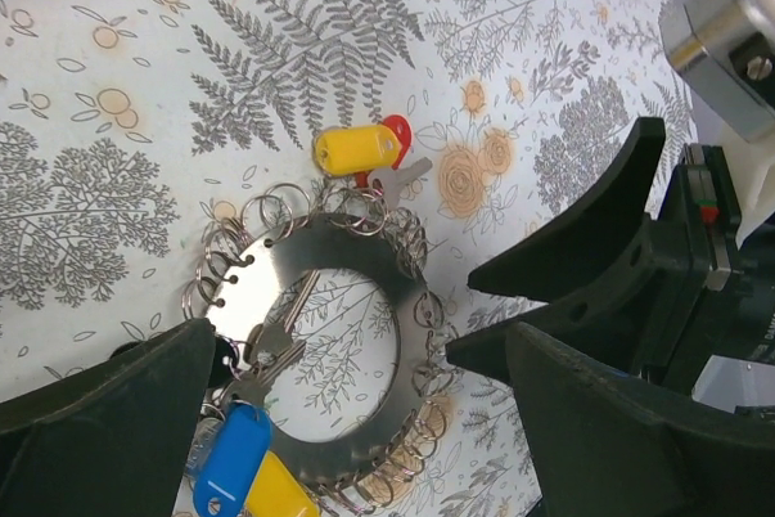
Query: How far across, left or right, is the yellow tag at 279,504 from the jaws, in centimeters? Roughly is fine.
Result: left: 3 centimeters
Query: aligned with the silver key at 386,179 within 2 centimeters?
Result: no
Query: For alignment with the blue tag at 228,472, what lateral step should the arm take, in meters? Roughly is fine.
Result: left: 0.05 meters
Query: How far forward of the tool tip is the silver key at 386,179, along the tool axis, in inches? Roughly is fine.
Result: about 5 inches
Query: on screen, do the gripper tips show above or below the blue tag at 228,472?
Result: above
